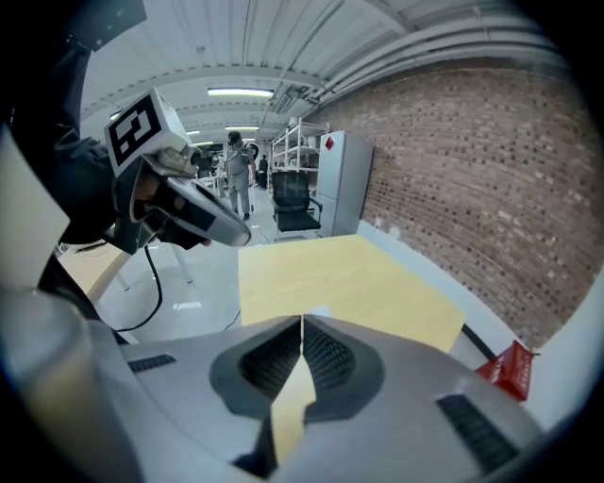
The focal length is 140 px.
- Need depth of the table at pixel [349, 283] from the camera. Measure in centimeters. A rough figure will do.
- approximately 40 cm
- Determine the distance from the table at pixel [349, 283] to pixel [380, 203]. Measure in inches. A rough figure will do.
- approximately 67 in
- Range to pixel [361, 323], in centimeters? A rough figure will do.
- approximately 28 cm
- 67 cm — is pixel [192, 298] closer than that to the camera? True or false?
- false
